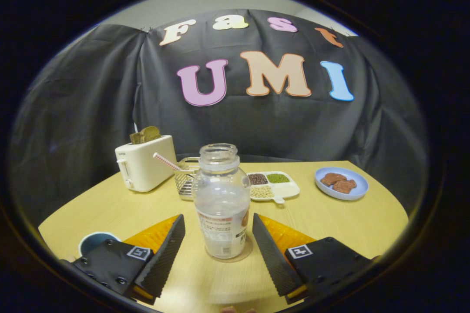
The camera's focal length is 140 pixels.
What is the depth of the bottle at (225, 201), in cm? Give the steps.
Real size ≈ 5.4 cm
Opposite edges: (193, 201), (250, 201)
Size in the image = 250 - 193 = 57 px
Depth = focal length * real size / size in the image = 140 * 5.4 / 57 = 13.3 cm
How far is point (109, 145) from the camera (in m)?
0.674
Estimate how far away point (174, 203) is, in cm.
33.5
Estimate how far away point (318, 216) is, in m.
0.229
